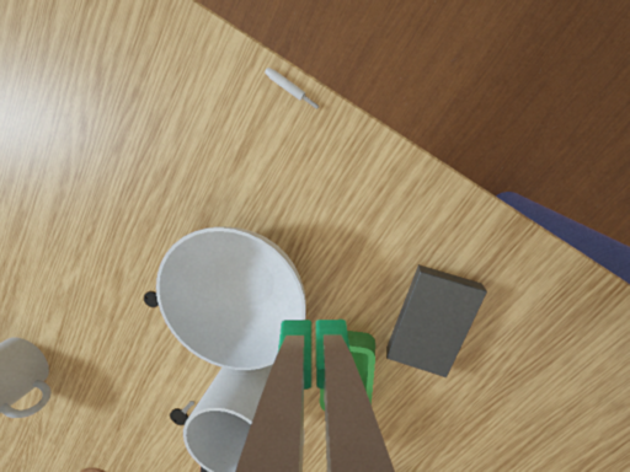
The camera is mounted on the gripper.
### From the camera, how far is the mug near (x=224, y=429)?
39.4 centimeters.

### From this vantage point, how far off is the box near (x=434, y=320)?
35.2 centimeters.

### What's the straight distance from the plug near (x=289, y=86) over to the box near (x=434, y=320)?
27.1 centimeters.

### Is it the plug near (x=289, y=86) or the bowl near (x=229, y=295) that's closer to the camera?
The plug.

### camera to point (x=386, y=267) distance pls
36.6 centimeters.

### distance from camera to the key near (x=150, y=299)?
43.0 centimeters.

